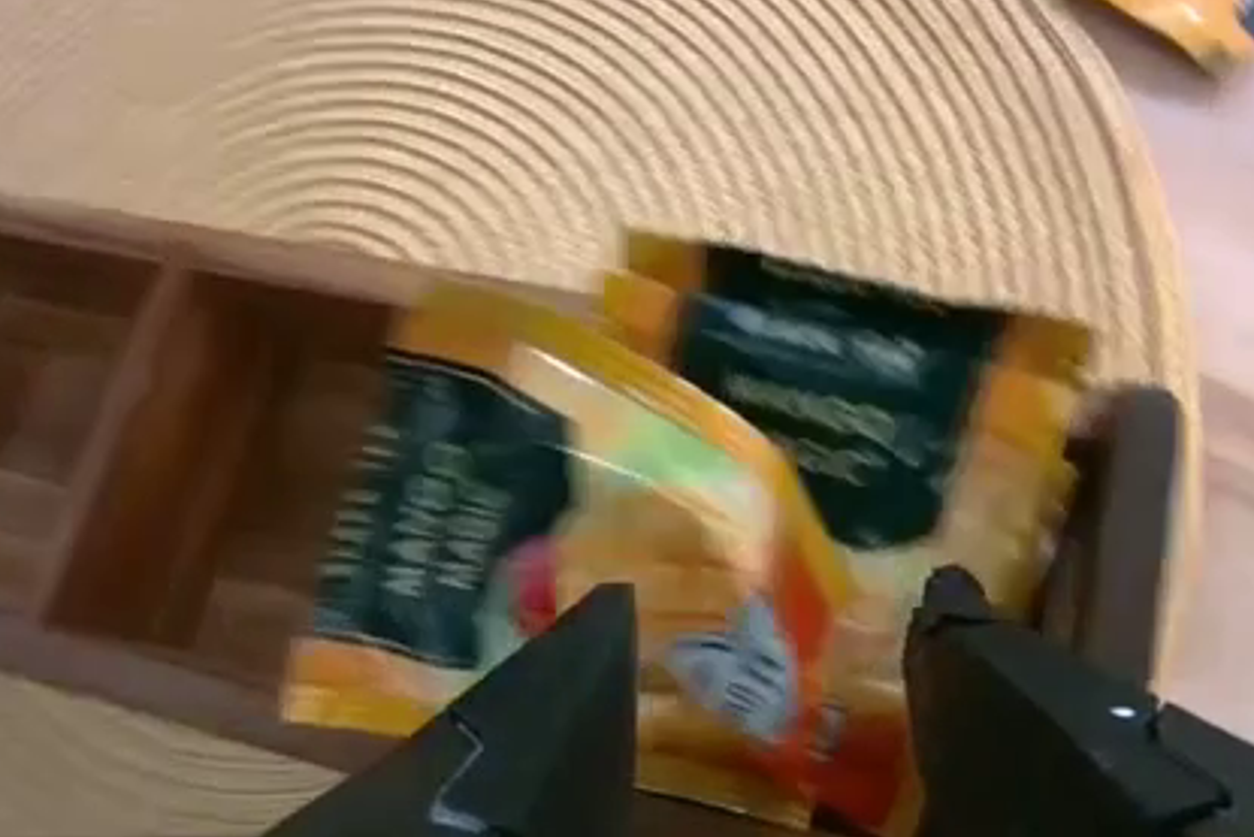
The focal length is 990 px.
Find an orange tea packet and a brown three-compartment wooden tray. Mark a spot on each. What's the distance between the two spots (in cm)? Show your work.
Orange tea packet: at (563, 475), depth ≈ 12.0 cm
Brown three-compartment wooden tray: at (161, 457), depth ≈ 17.5 cm
Difference in the image plane ≈ 7.9 cm
Depth difference = 17.5 − 12.0 = 5.5 cm
Total distance = √(difference in the image plane² + depth difference²) = √(7.9² + 5.5²) = 9.6 cm
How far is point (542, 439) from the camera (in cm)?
12.0
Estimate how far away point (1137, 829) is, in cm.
6.1
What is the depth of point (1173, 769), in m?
0.065
